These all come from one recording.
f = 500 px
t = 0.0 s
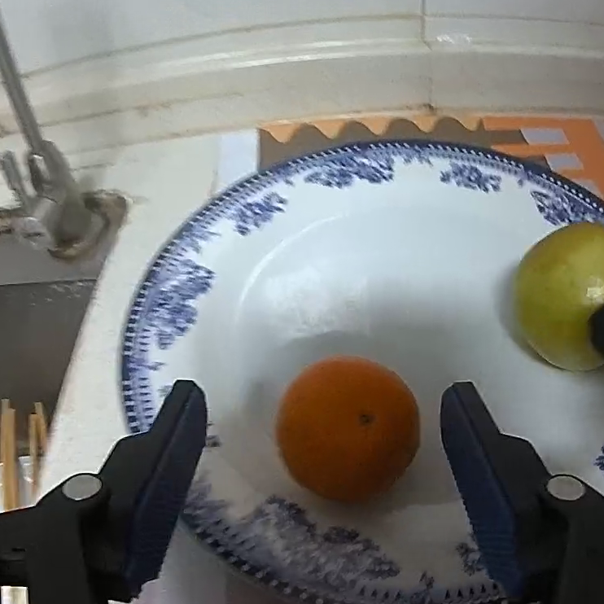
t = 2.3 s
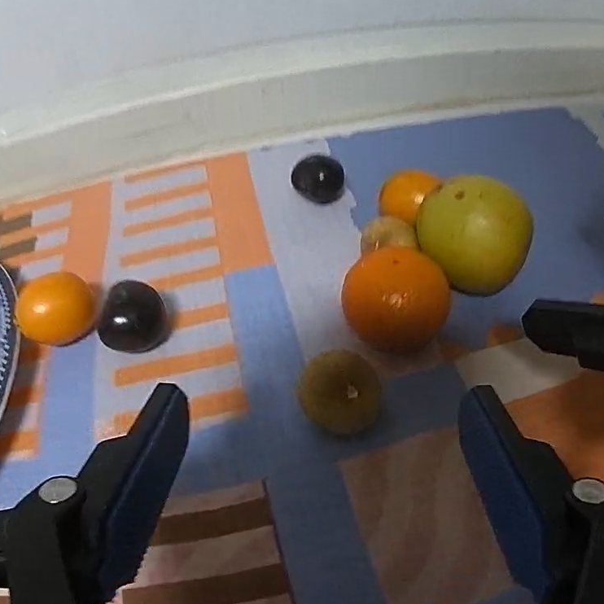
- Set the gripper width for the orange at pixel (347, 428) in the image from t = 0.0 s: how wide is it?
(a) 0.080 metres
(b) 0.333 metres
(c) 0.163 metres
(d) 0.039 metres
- (d)
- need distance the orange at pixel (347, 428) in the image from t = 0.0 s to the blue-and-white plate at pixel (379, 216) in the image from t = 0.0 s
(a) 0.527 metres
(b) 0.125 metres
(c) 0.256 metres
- (b)
